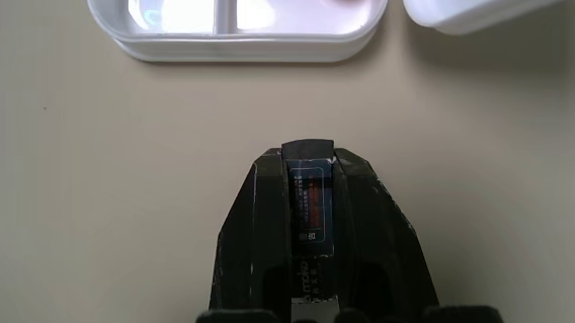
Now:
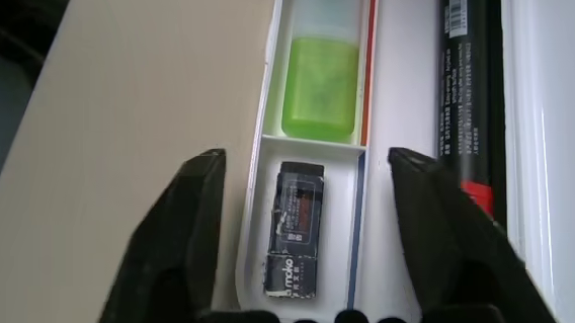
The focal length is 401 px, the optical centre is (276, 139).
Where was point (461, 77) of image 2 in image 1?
out of view
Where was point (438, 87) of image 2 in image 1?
out of view
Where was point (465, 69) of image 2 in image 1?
out of view
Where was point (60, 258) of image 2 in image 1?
out of view
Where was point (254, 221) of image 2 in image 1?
out of view
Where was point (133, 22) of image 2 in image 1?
out of view
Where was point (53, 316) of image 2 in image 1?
out of view
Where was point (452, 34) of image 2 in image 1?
out of view
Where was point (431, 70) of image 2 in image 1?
out of view
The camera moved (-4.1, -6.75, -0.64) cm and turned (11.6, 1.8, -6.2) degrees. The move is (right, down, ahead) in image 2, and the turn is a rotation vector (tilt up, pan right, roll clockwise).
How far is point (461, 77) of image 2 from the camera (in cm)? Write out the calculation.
Match in image 1: out of view, so can't triangulate
Estimated depth ≈ 14.3 cm
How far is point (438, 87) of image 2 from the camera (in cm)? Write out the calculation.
Match in image 1: out of view, so can't triangulate
Estimated depth ≈ 15.0 cm
